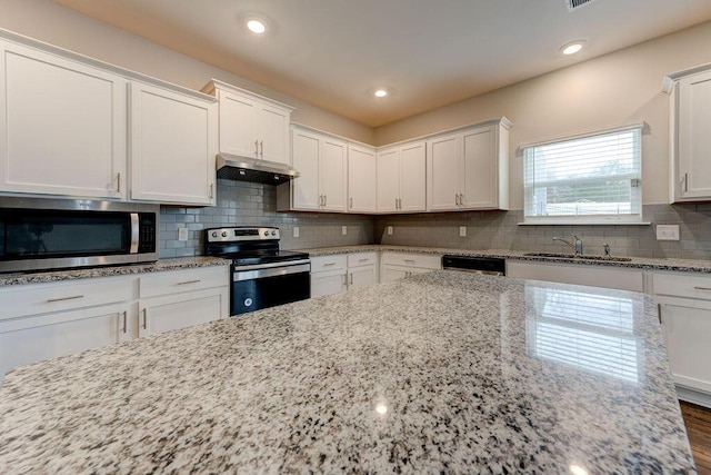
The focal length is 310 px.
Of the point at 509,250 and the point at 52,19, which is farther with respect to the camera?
the point at 509,250

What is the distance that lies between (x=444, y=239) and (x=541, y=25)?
7.42ft

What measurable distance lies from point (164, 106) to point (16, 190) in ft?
3.43

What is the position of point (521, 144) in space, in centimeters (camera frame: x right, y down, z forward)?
(175, -98, 322)

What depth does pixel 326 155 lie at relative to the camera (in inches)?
141

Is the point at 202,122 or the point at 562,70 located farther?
the point at 562,70

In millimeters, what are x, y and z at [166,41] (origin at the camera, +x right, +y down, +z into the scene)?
(-1588, -1639, 2562)

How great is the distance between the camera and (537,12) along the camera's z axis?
2.21 meters

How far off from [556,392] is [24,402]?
2.83ft

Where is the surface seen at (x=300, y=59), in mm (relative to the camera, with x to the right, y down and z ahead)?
(-509, -1646, 2830)

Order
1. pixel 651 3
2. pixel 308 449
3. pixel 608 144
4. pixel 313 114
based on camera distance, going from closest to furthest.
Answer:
pixel 308 449 < pixel 651 3 < pixel 608 144 < pixel 313 114

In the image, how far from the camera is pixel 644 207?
258 cm

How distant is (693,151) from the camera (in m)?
2.16

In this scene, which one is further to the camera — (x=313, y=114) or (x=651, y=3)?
(x=313, y=114)

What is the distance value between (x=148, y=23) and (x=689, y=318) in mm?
4366

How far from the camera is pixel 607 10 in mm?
2182

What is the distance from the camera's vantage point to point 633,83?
8.58 ft

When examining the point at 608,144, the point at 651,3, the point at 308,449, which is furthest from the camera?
the point at 608,144

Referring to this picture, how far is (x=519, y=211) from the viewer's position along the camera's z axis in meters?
3.24

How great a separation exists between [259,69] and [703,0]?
11.4ft

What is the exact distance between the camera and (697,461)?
165 centimetres

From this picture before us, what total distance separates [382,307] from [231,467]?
0.72 metres

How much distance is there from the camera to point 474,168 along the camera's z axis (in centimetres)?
327
